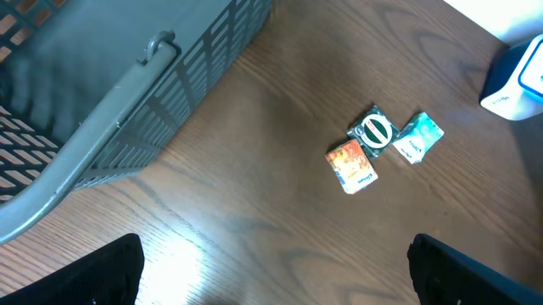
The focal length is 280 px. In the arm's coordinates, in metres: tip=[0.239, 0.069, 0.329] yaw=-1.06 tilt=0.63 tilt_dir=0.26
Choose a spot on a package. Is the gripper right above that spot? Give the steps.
Package: at (348, 160)
Spot straight below the gripper: (235, 206)
Gap right in the image ≈ 0.171 m
Gap up in the image ≈ 0.072 m
Image right, in the arm's axes = (cos(yaw), sin(yaw)) = (cos(-1.06), sin(-1.06)) = (0.489, -0.872)
Image up, in the arm's axes = (-sin(yaw), cos(yaw)) = (0.872, 0.489)
Move = gap right · image right + gap up · image up = 0.171 · (0.489, -0.872) + 0.072 · (0.872, 0.489) = (0.146, -0.114) m
New position = tip + move = (0.239, 0.069) + (0.146, -0.114) = (0.385, -0.045) m
Distance to move = √(0.146² + (-0.114)²) = 0.185 m
Lined up (within 0.02 m)? 0.185 ≥ 0.02, so no
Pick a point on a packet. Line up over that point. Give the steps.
Packet: at (372, 130)
Spot straight below the gripper: (235, 206)
Gap right in the image ≈ 0.218 m
Gap up in the image ≈ 0.122 m
Image right, in the arm's axes = (cos(yaw), sin(yaw)) = (cos(-1.06), sin(-1.06)) = (0.489, -0.872)
Image up, in the arm's axes = (-sin(yaw), cos(yaw)) = (0.872, 0.489)
Move = gap right · image right + gap up · image up = 0.218 · (0.489, -0.872) + 0.122 · (0.872, 0.489) = (0.213, -0.130) m
New position = tip + move = (0.239, 0.069) + (0.213, -0.130) = (0.452, -0.061) m
Distance to move = √(0.213² + (-0.130)²) = 0.250 m
Lined up to begin with (within 0.02 m)? 0.250 ≥ 0.02, so no
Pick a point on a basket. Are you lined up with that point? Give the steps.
Basket: at (97, 108)
Spot straight below the gripper: (235, 206)
Gap right in the image ≈ -0.098 m
Gap up in the image ≈ 0.072 m
Image right, in the arm's axes = (cos(yaw), sin(yaw)) = (cos(-1.06), sin(-1.06)) = (0.489, -0.872)
Image up, in the arm's axes = (-sin(yaw), cos(yaw)) = (0.872, 0.489)
Move = gap right · image right + gap up · image up = -0.098 · (0.489, -0.872) + 0.072 · (0.872, 0.489) = (0.015, 0.121) m
New position = tip + move = (0.239, 0.069) + (0.015, 0.121) = (0.254, 0.190) m
Distance to move = √(0.015² + 0.121²) = 0.122 m
Lined up (within 0.02 m)? 0.122 ≥ 0.02, so no
